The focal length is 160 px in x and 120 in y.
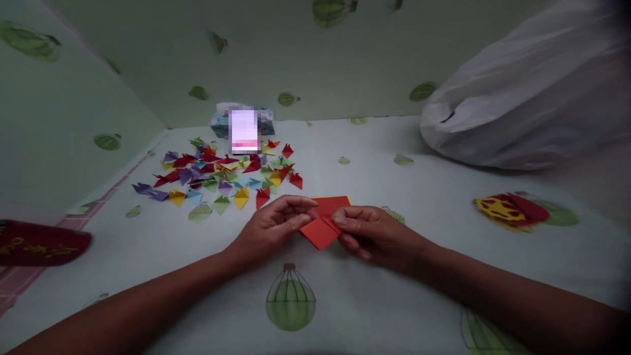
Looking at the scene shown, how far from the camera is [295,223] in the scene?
0.197 metres

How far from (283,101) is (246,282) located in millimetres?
553

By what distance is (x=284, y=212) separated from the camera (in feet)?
0.724

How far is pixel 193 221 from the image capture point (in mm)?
255

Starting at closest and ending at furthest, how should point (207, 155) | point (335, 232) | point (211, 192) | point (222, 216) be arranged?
point (335, 232), point (222, 216), point (211, 192), point (207, 155)

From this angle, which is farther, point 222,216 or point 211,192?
point 211,192

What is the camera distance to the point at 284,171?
33.8 centimetres

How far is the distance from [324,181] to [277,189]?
10.4cm

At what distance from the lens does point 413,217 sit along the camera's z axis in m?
0.305

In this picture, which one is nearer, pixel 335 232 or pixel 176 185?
pixel 335 232

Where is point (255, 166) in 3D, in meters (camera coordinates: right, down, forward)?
(-0.144, -0.036, 0.360)

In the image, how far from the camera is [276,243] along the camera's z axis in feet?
0.587

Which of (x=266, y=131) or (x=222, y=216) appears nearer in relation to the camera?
(x=222, y=216)

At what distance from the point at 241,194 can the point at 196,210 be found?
9.5cm

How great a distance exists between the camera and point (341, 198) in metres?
0.309

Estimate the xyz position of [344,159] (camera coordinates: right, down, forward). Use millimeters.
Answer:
(68, -55, 396)

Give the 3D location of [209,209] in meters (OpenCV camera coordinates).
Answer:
(-0.203, 0.081, 0.274)

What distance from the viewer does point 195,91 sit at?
1.256ft

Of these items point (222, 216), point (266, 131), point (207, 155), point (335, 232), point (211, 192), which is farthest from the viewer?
point (266, 131)

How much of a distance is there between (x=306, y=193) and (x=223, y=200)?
16.8 centimetres

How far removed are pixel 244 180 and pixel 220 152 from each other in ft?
0.531

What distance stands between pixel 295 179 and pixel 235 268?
220 mm

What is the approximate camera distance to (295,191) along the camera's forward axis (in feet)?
1.048
